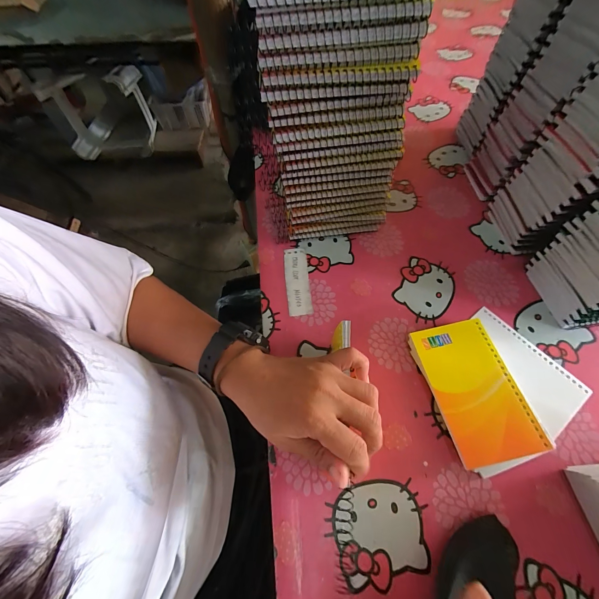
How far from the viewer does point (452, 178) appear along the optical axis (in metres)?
0.453

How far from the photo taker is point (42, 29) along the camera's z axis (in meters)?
1.127

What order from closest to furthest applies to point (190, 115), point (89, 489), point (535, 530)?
1. point (89, 489)
2. point (535, 530)
3. point (190, 115)

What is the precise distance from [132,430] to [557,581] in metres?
0.365

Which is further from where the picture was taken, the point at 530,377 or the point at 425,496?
the point at 530,377

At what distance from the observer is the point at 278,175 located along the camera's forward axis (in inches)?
12.24

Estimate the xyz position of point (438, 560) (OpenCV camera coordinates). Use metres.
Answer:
(0.117, 0.220, 0.231)

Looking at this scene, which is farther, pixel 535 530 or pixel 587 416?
pixel 587 416

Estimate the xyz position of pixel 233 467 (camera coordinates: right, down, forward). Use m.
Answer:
(-0.079, 0.201, 0.328)

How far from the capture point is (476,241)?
39.2cm

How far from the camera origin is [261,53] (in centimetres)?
21.8

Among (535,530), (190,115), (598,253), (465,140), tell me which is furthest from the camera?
(190,115)

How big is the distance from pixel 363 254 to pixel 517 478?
293 millimetres

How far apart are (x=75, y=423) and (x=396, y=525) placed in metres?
0.274

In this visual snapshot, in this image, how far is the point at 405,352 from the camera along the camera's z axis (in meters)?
0.323

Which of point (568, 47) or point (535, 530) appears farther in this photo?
point (568, 47)

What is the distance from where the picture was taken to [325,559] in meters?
0.241

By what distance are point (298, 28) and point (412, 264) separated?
280 mm

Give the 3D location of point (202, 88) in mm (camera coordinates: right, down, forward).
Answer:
(-572, -1242, 1617)

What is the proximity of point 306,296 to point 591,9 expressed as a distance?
0.416m

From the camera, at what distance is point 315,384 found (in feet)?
0.686

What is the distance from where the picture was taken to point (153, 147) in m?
1.623

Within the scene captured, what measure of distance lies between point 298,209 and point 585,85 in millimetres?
315
